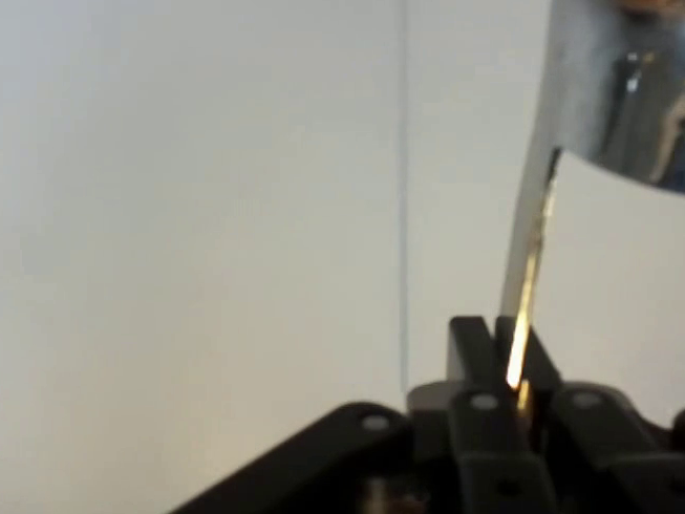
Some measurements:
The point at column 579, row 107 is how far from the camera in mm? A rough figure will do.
around 110 mm

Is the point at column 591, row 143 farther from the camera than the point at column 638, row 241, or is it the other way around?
the point at column 638, row 241

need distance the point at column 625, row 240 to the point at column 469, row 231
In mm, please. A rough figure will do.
around 89 mm

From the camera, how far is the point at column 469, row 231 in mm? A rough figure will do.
around 403 mm

